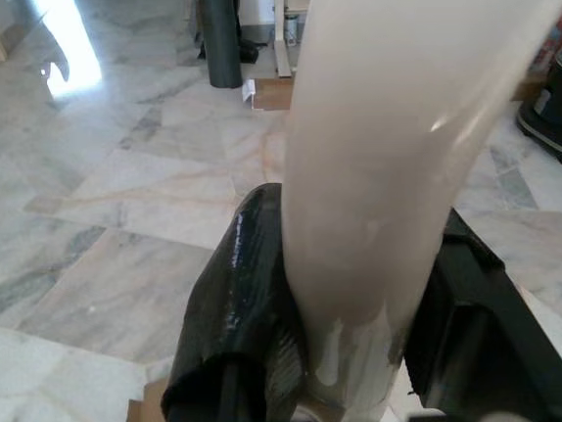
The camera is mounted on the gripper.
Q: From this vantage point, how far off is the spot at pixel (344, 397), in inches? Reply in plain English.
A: From where the picture was taken, the spot at pixel (344, 397) is about 2.9 in away.
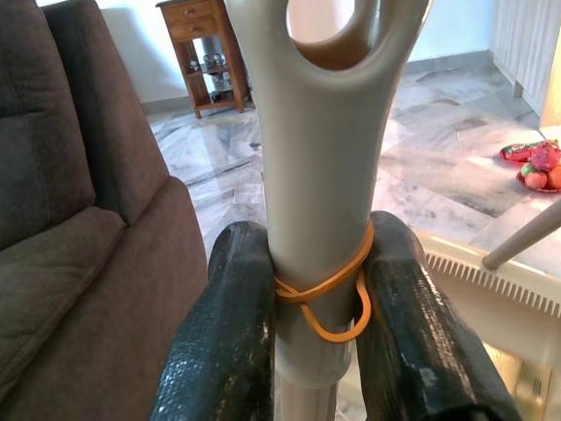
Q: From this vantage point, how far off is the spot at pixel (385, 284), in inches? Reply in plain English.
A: From where the picture was taken, the spot at pixel (385, 284) is about 2.6 in away.
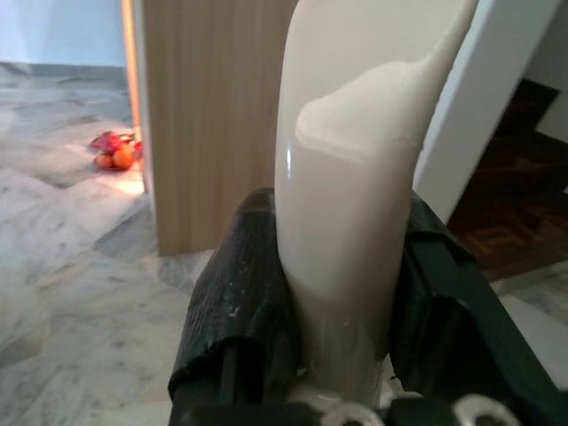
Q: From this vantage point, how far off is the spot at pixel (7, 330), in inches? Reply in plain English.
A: From where the picture was taken, the spot at pixel (7, 330) is about 33.9 in away.
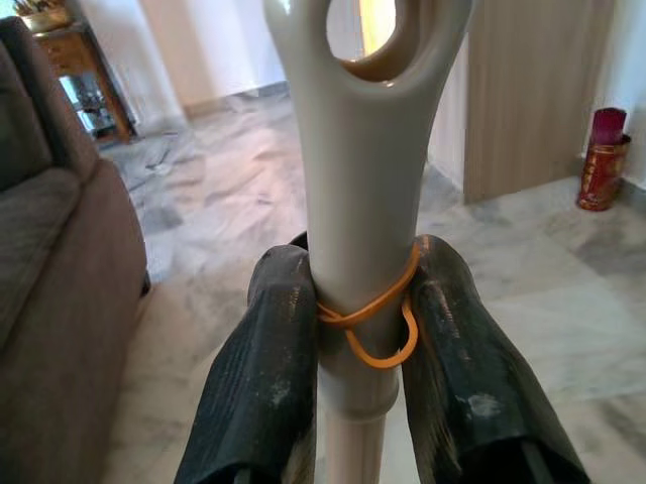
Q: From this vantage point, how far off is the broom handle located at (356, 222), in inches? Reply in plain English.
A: From where the picture was taken, the broom handle located at (356, 222) is about 2.7 in away.
